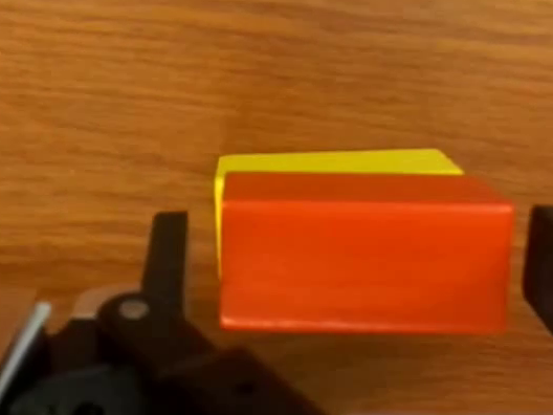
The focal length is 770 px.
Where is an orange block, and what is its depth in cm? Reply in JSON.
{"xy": [366, 263], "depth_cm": 14.6}
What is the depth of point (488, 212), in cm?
14.5
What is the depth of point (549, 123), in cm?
21.3
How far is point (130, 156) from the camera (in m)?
0.22
